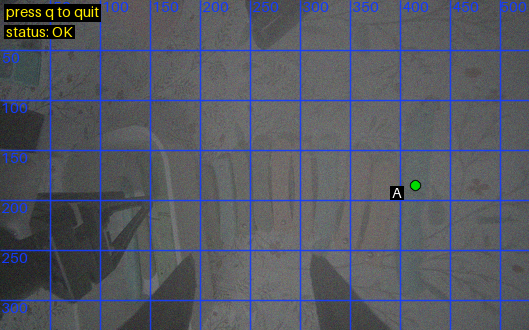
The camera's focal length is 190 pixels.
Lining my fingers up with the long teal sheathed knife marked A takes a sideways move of 148 mm right.
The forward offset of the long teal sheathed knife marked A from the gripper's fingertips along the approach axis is 85 mm.
